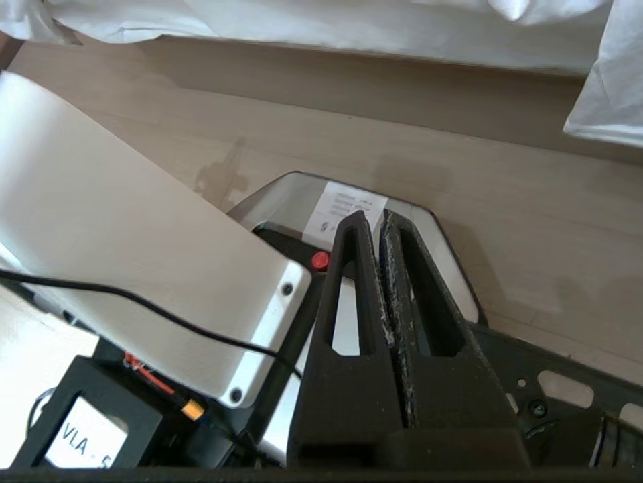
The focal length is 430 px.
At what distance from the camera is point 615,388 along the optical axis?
28.4 cm

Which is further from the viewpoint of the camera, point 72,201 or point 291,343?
point 291,343

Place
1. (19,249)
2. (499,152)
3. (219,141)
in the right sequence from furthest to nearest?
1. (219,141)
2. (499,152)
3. (19,249)

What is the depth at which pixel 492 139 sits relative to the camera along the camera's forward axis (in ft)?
2.73

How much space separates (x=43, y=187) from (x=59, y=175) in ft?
0.04

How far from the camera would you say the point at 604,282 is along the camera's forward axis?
70.3 centimetres

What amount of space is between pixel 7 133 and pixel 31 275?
8.2 cm

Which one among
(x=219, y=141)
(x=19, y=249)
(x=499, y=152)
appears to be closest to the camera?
(x=19, y=249)

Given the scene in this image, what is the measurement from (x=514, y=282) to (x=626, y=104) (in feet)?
1.52

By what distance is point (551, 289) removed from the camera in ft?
2.41

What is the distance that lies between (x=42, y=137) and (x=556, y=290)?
0.76m

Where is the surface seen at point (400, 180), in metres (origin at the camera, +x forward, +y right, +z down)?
(0.894, 0.164, -0.127)

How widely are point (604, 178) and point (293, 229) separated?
55.2 centimetres

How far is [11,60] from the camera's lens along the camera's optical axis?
1.67m

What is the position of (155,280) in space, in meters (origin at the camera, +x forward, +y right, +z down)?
(0.311, -0.116, 0.027)

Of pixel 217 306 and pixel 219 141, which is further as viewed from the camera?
pixel 219 141

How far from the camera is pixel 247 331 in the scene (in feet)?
1.24

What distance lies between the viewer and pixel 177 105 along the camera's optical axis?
124.7 cm

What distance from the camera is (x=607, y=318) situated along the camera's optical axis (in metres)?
0.69

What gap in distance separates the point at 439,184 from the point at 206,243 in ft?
2.04

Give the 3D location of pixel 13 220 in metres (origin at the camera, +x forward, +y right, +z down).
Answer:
(0.252, -0.172, -0.012)

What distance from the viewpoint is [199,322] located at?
342mm

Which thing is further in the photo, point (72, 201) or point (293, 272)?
point (293, 272)
